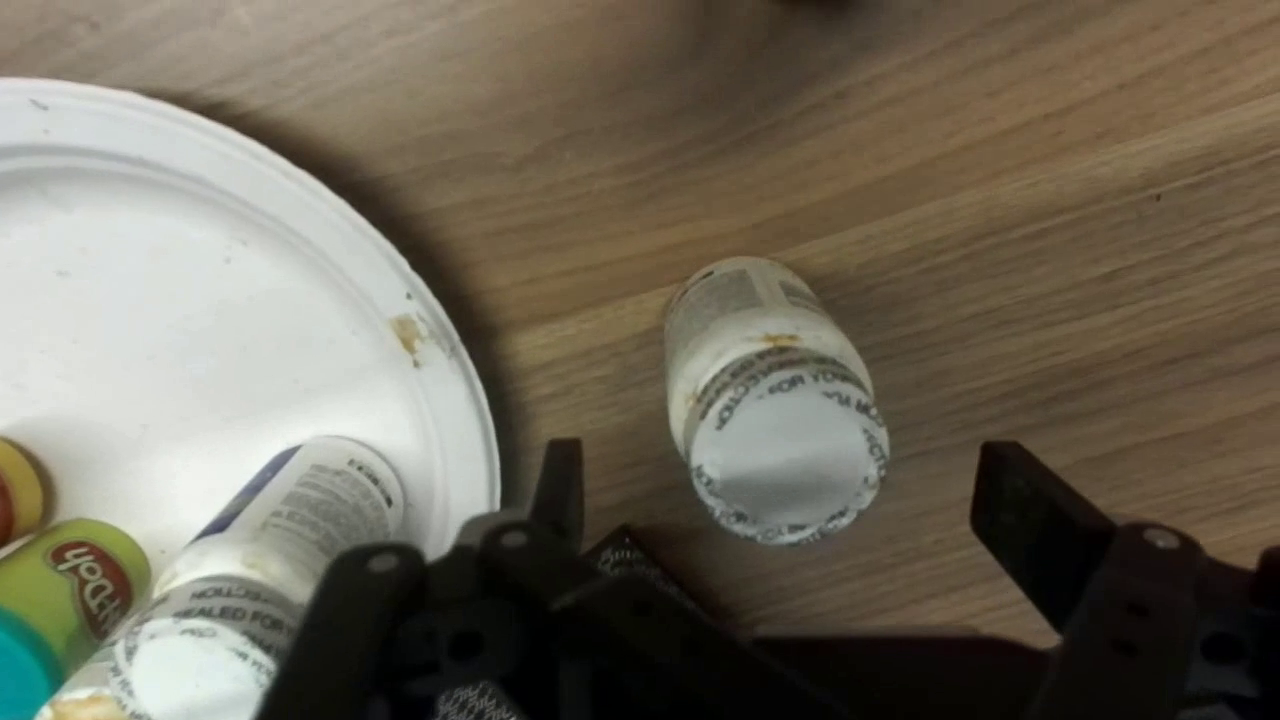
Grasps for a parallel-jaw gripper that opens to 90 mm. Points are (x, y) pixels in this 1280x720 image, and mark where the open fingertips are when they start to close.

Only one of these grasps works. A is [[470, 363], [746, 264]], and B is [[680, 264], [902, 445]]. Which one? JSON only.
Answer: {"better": "B", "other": "slips"}

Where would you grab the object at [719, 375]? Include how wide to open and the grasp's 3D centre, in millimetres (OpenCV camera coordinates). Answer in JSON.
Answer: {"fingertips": [[628, 436], [901, 342]], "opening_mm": 67, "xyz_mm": [27, 6, 172]}

